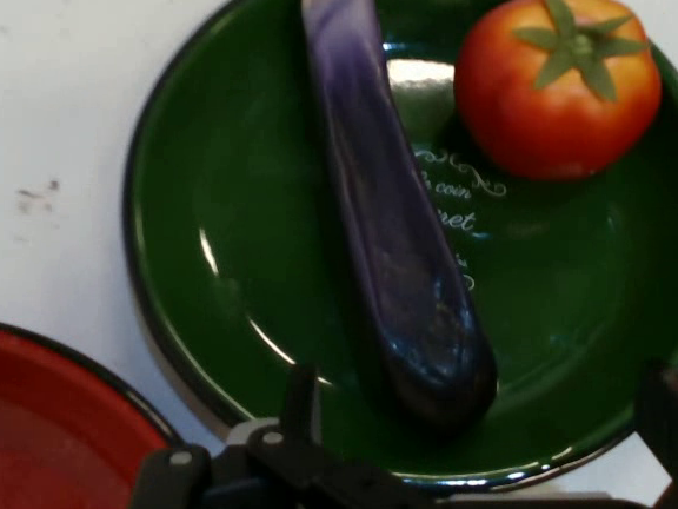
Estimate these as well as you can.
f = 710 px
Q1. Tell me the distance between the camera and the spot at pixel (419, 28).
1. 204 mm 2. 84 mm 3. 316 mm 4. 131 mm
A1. 3

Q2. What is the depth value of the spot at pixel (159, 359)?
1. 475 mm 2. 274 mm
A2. 2

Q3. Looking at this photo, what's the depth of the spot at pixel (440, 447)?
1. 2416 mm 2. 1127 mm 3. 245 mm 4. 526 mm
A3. 3

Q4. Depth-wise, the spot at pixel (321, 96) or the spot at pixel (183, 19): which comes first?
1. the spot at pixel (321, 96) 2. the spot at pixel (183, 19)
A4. 1

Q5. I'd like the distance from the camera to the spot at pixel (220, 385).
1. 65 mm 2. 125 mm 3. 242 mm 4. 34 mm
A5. 3

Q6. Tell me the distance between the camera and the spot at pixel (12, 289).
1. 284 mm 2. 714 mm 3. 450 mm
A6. 1

